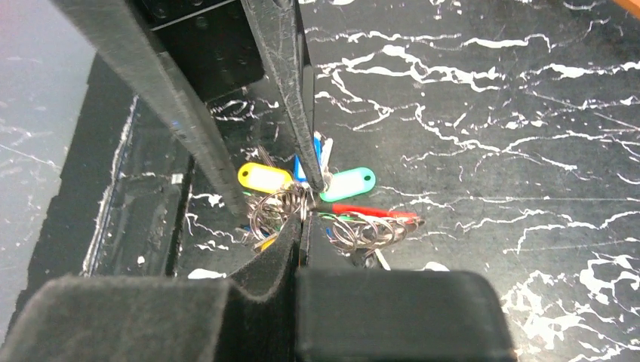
(1) I need to know which is nearer the camera, the spot at pixel (395, 30) or the spot at pixel (563, 211).
Solution: It looks like the spot at pixel (563, 211) is nearer.
(2) Say which is nearer to the lens: the spot at pixel (204, 70) or the spot at pixel (620, 331).
Solution: The spot at pixel (204, 70), it seems.
(3) camera to the spot at pixel (422, 259) distance pls
Solution: I'd say 9.8 in.
(4) What's the distance from my viewpoint to the spot at pixel (484, 18)?
Solution: Depth: 13.1 in.
